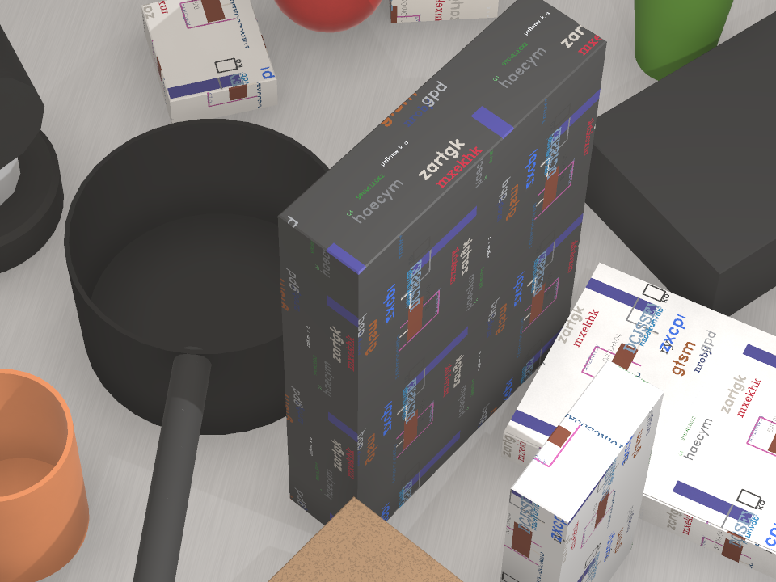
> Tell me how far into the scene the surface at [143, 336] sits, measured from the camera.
Somewhere near 1.49 m.
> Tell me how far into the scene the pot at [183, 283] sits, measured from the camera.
Somewhere near 1.51 m.
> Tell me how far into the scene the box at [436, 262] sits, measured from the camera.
Somewhere near 1.25 m.
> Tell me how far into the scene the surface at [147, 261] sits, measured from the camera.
Somewhere near 1.52 m.
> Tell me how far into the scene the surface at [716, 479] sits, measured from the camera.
Somewhere near 1.41 m.
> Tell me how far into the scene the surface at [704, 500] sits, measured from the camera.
Somewhere near 1.40 m.
